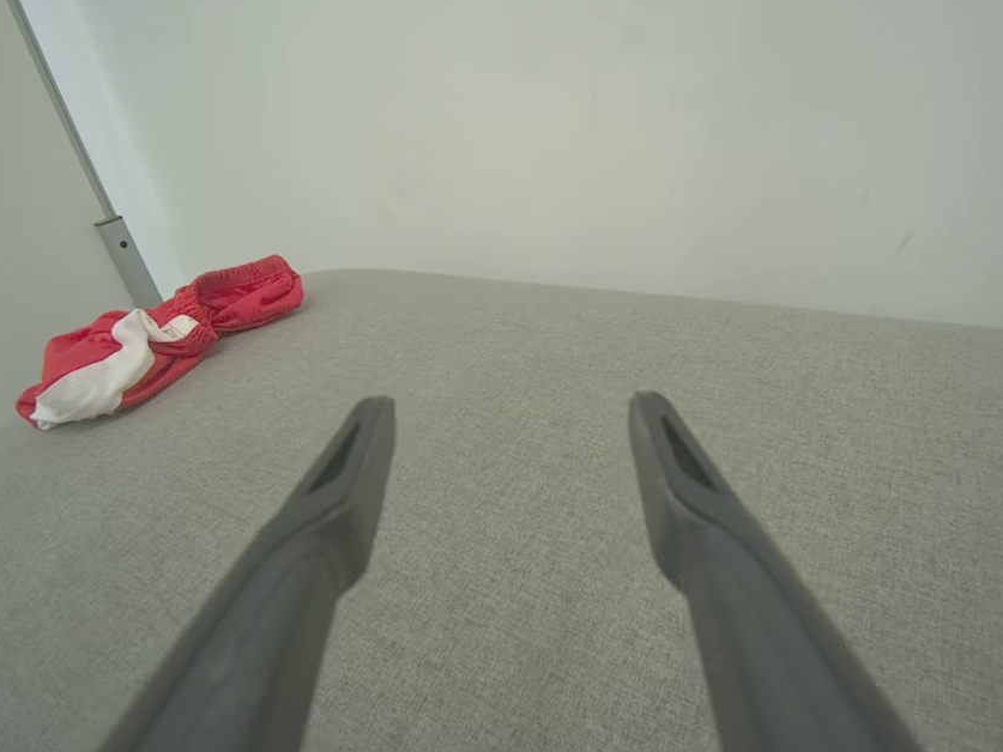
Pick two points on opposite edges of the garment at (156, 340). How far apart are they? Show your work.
Real span ≈ 5.7 cm
Edges: (142, 309), (175, 378)
Span in pixels = √((175 - 142)² + (378 - 309)²) = 76 px
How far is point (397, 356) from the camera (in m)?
0.39
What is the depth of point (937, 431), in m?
0.25
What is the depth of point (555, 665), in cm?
18.9
